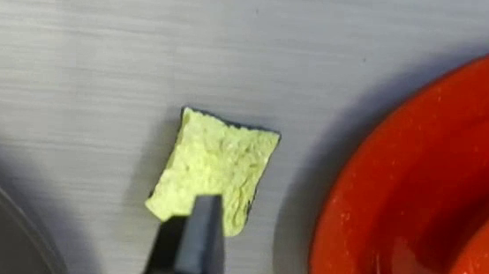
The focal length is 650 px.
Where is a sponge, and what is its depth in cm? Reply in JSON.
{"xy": [221, 154], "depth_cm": 33.1}
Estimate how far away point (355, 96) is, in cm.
33.7
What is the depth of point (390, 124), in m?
0.32
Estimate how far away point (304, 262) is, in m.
0.38
